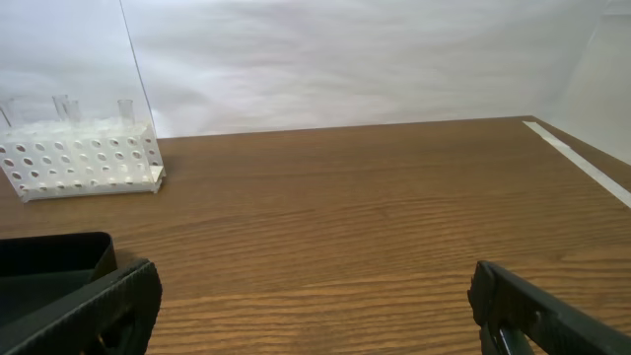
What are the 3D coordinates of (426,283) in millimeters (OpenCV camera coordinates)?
(112, 102, 319)

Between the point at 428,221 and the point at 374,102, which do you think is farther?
the point at 374,102

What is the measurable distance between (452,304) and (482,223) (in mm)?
141

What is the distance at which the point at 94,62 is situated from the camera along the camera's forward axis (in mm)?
525

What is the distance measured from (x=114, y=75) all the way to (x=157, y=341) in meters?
0.460

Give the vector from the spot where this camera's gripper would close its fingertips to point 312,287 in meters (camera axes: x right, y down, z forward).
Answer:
(-0.002, 0.074, 0.216)

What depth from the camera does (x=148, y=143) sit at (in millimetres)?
423

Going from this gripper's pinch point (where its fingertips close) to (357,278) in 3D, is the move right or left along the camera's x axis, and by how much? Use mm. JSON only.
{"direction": "right", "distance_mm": 44}

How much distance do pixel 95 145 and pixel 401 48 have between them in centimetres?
50.9

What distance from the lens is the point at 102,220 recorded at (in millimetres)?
403

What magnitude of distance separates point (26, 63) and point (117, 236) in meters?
0.366

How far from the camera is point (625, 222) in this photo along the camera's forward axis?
0.397 metres

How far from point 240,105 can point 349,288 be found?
41.0 centimetres

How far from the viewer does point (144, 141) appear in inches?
16.55

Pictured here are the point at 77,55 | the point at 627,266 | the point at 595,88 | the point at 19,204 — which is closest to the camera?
the point at 627,266

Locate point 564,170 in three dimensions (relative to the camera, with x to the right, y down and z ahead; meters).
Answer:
(0.395, -0.016, 0.504)

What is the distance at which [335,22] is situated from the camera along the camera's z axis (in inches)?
21.29

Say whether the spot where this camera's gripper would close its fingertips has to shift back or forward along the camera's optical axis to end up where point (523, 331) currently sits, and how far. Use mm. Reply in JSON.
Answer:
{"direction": "back", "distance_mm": 25}

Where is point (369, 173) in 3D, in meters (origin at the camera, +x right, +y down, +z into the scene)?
(0.085, -0.012, 0.497)

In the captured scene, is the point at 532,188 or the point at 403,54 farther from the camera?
the point at 403,54

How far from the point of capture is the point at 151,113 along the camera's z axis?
580mm

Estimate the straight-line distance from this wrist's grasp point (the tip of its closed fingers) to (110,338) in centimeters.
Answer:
5.6

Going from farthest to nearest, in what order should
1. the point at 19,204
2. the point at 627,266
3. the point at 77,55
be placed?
the point at 77,55 > the point at 19,204 > the point at 627,266

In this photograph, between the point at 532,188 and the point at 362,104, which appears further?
the point at 362,104

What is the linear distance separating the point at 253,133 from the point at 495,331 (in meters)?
0.577

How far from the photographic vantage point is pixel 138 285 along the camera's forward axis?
0.089 metres

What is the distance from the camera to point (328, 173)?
49.8cm
